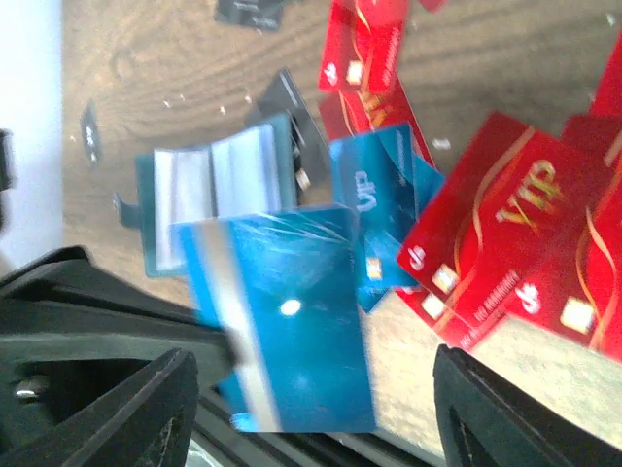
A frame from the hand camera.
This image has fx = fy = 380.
Question: How far off is the point at column 515, row 51 from the point at column 205, row 336 (inches)? Roughly is fine.
Answer: 7 inches.

Question: The point at column 347, row 77: how much farther than the point at column 575, row 39 (inches)? Roughly is fine.
Answer: 3 inches.

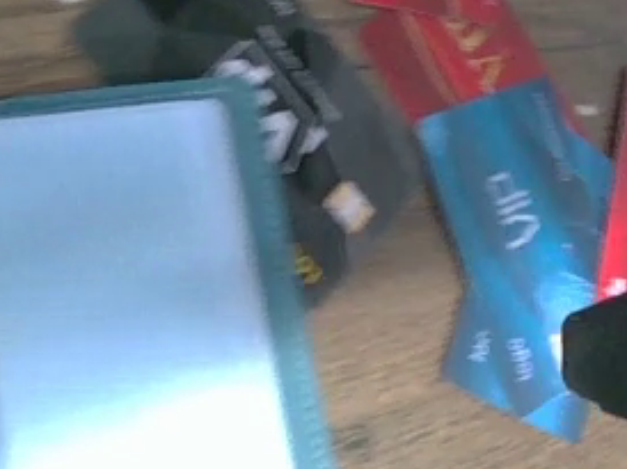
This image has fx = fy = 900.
Question: How far off is the point at column 94, row 76 from the point at column 88, row 289 (inches)? Roughly is fine.
Answer: 2 inches.

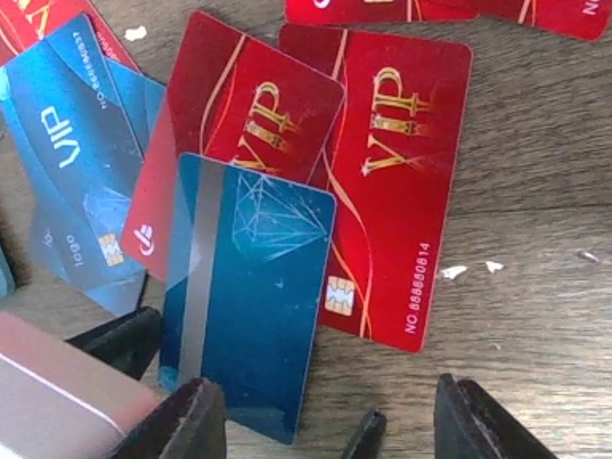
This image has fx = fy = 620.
Question: How far off is the point at column 185, row 450 from the point at column 94, row 284 (inches)? Roughly is fine.
Answer: 6 inches.

